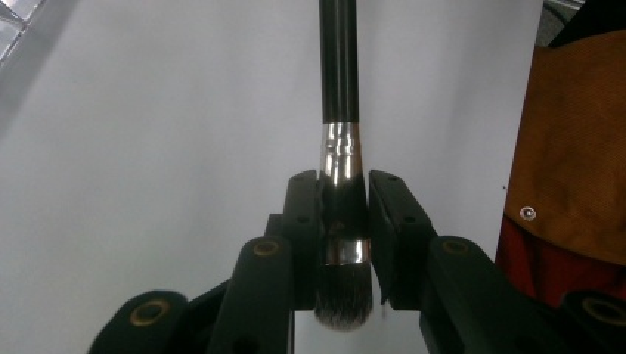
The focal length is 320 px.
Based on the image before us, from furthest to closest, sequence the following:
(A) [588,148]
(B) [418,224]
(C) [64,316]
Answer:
(A) [588,148], (C) [64,316], (B) [418,224]

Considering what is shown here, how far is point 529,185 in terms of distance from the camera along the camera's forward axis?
253mm

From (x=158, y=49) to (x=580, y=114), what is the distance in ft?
1.024

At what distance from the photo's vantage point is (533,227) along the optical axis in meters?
0.240

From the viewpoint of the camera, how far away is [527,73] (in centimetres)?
21.9

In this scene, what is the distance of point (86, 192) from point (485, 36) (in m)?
0.272

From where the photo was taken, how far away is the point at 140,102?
0.623ft

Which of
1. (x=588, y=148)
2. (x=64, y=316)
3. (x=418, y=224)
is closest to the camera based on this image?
(x=418, y=224)

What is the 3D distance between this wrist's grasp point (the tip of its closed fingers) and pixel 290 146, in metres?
0.087

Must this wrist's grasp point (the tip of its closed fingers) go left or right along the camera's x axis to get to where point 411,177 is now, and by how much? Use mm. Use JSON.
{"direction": "right", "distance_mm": 50}

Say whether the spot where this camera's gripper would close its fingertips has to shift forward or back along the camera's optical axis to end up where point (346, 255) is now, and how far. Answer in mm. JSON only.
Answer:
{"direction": "back", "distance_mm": 26}

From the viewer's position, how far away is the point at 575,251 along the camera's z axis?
220 millimetres

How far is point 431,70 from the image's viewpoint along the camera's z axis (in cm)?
21.3

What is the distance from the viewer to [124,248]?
0.172 m

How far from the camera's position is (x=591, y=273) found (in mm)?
223

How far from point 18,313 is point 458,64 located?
11.48 inches

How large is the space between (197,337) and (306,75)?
17.2 cm

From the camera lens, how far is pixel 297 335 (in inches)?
6.74

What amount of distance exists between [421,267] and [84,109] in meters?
0.203

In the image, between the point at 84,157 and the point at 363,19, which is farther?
the point at 363,19

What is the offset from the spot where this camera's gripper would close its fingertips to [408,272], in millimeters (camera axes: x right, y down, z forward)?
(12, 15, -39)

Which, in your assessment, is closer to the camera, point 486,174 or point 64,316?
point 64,316

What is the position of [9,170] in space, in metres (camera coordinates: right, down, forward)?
(-0.167, -0.004, 0.175)

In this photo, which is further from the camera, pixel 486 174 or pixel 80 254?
pixel 486 174

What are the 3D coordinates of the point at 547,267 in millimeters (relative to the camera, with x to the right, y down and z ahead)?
(173, 67, 235)

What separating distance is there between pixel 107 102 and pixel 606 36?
373mm

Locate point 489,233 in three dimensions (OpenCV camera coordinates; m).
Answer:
(0.106, 0.034, 0.192)
